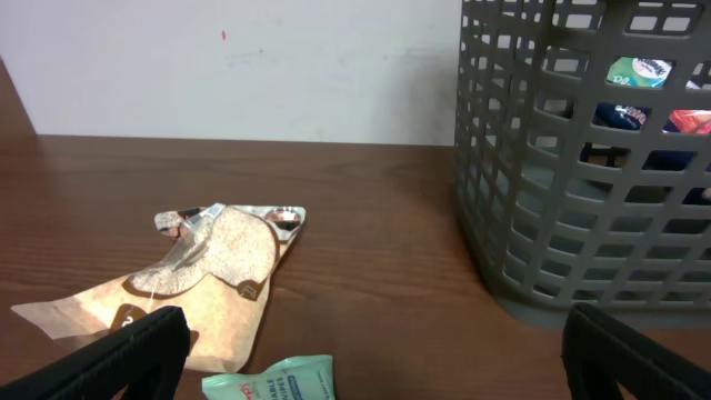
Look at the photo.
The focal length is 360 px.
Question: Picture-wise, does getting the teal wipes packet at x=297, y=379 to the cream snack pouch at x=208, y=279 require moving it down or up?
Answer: up

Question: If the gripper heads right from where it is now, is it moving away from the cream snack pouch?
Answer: Yes.

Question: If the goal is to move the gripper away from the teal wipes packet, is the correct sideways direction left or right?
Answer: right

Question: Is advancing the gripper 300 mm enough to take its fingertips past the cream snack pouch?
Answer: Yes.

